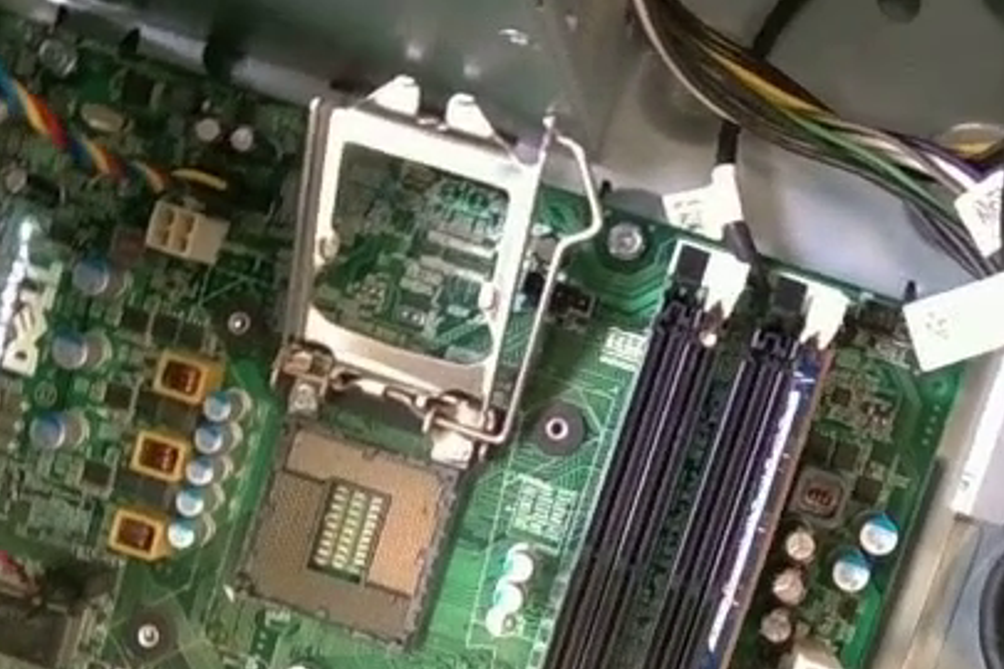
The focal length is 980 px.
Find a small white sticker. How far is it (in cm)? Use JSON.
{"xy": [982, 315], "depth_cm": 18.1}
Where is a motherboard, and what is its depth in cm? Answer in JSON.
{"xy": [229, 613], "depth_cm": 22.3}
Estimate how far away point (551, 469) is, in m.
0.217
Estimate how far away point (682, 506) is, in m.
0.216
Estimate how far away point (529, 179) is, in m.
0.186
